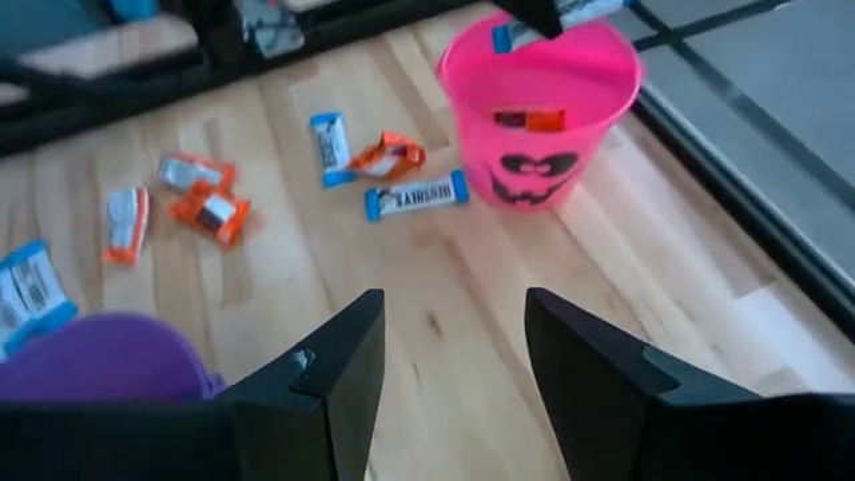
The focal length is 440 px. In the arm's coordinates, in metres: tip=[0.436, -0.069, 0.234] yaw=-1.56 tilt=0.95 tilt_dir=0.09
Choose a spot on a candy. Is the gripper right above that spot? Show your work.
Candy: at (402, 198)
Going straight down, the gripper lands at: (479, 448)
Gap right in the image ≈ -0.056 m
Gap up in the image ≈ 0.208 m
Image right, in the arm's axes = (cos(yaw), sin(yaw)) = (cos(-1.56), sin(-1.56)) = (0.011, -1.000)
Image up, in the arm's axes = (-sin(yaw), cos(yaw)) = (1.000, 0.011)
Move = gap right · image right + gap up · image up = -0.056 · (0.011, -1.000) + 0.208 · (1.000, 0.011) = (0.207, 0.058) m
Goal = tip + move = (0.436, -0.069) + (0.207, 0.058) = (0.643, -0.011) m
Length of the move = √(0.207² + 0.058²) = 0.215 m
Lined up (within 0.02 m)? 0.215 ≥ 0.02, so no
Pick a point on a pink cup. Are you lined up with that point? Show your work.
Pink cup: at (575, 74)
Going straight down, the gripper lands at: (479, 448)
Gap right in the image ≈ 0.105 m
Gap up in the image ≈ 0.288 m
Image right, in the arm's axes = (cos(yaw), sin(yaw)) = (cos(-1.56), sin(-1.56)) = (0.011, -1.000)
Image up, in the arm's axes = (-sin(yaw), cos(yaw)) = (1.000, 0.011)
Move = gap right · image right + gap up · image up = 0.105 · (0.011, -1.000) + 0.288 · (1.000, 0.011) = (0.289, -0.102) m
Goal = tip + move = (0.436, -0.069) + (0.289, -0.102) = (0.725, -0.171) m
Length of the move = √(0.289² + (-0.102)²) = 0.306 m
Lined up (within 0.02 m)? 0.306 ≥ 0.02, so no
